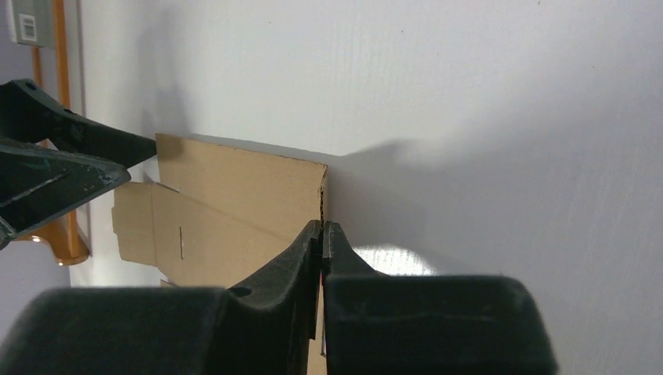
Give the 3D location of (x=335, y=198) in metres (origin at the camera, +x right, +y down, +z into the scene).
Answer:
(-0.001, 0.006, 0.167)

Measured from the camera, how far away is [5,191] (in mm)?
221

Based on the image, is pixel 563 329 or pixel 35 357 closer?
pixel 35 357

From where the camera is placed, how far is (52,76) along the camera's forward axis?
1.659 ft

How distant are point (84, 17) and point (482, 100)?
0.493 m

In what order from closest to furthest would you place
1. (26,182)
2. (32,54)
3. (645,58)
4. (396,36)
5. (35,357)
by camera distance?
(35,357) → (645,58) → (396,36) → (26,182) → (32,54)

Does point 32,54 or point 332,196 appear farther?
point 32,54

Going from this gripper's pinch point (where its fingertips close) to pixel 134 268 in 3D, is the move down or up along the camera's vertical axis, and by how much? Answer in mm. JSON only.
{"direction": "down", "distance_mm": 77}

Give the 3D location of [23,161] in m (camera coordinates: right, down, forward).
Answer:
(-0.205, -0.016, 0.218)

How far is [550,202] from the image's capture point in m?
0.107

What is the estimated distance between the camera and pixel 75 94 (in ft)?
1.489

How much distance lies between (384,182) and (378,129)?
0.076ft

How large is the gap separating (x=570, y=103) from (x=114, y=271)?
524 millimetres

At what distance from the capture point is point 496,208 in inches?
4.63

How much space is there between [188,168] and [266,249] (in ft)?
0.343

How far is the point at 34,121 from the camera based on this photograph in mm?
275

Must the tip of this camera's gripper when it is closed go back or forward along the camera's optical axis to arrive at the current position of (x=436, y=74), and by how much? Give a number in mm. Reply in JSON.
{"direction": "back", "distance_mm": 23}

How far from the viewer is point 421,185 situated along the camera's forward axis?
136 mm

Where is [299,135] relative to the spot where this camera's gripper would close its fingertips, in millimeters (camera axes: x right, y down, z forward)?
(-14, -45, 31)

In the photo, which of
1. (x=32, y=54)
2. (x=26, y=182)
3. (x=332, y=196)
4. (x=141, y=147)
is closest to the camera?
(x=332, y=196)

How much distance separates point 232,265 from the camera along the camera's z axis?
235 mm

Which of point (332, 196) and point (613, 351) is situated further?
point (332, 196)

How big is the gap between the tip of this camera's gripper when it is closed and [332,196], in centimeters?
2.4

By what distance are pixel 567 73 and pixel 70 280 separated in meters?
0.903

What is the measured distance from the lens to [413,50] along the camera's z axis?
0.431ft

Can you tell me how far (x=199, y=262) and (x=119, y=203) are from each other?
0.132 m

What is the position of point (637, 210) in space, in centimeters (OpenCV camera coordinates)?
(8.3, 0.7, 9.3)
